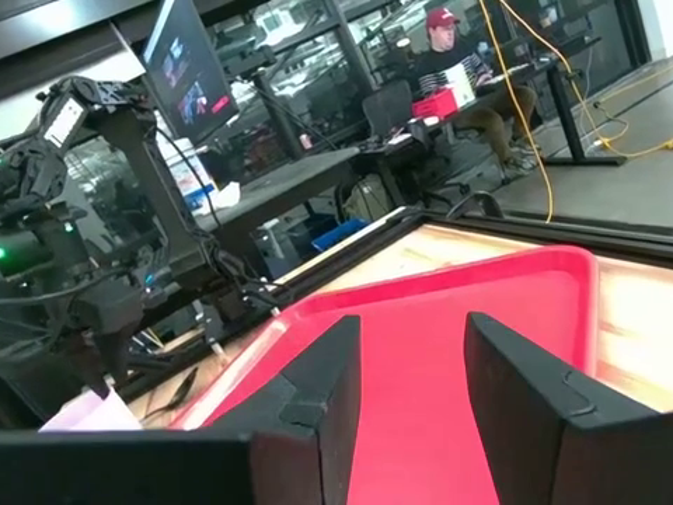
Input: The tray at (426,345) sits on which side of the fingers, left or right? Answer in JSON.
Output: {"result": "right"}
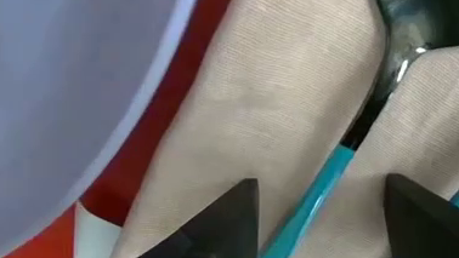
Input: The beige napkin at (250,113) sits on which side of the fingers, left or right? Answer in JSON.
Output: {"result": "left"}
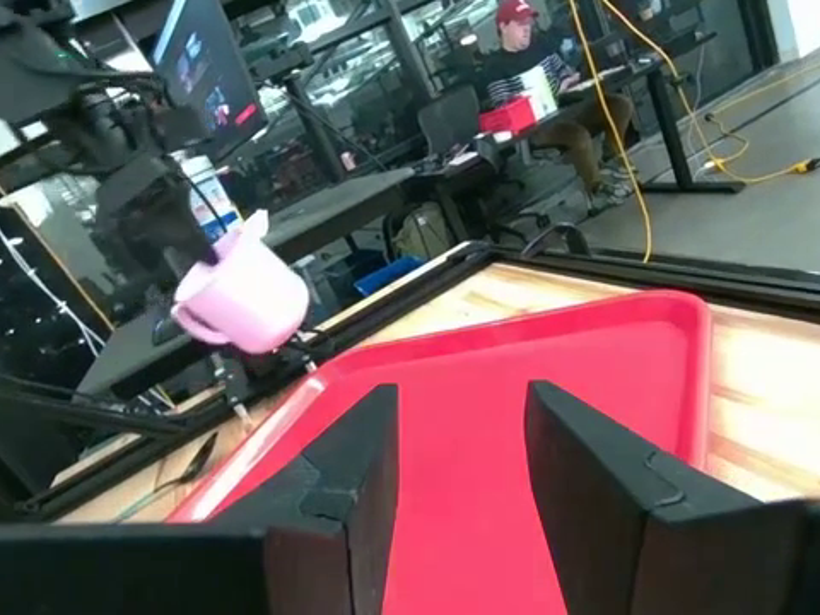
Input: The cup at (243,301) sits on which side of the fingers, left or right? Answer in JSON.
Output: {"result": "left"}
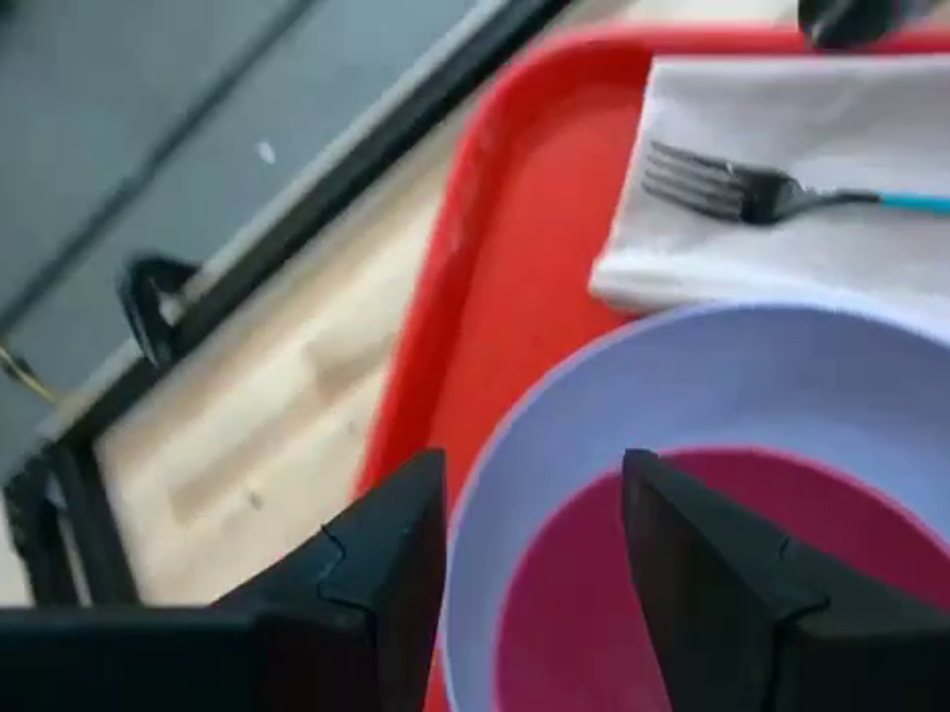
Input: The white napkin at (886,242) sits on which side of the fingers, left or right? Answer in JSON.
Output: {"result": "right"}
